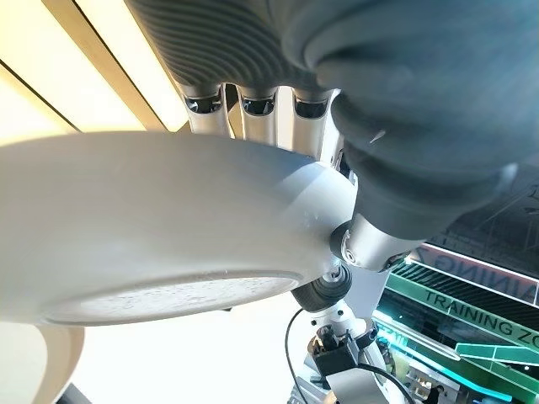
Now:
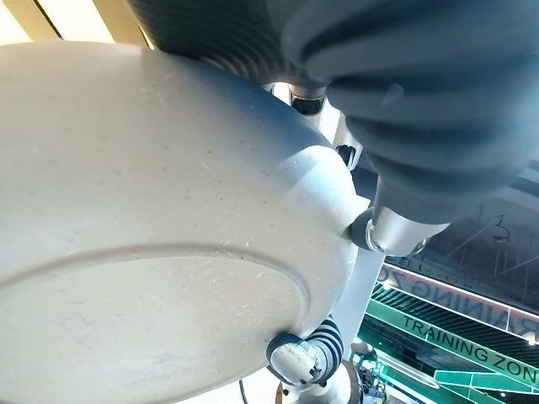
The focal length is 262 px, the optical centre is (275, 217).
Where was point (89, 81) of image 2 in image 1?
moved
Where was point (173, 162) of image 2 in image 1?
moved
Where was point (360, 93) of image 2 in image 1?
on the gripper
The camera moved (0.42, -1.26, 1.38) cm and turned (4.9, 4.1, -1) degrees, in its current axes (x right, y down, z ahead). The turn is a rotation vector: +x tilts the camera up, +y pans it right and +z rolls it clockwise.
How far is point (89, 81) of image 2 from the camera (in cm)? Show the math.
Match in image 1: it moved, so can't triangulate
Depth by eye ≈ 8.3 cm
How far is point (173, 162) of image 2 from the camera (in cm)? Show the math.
Match in image 1: it moved, so can't triangulate
Depth by eye ≈ 9.2 cm
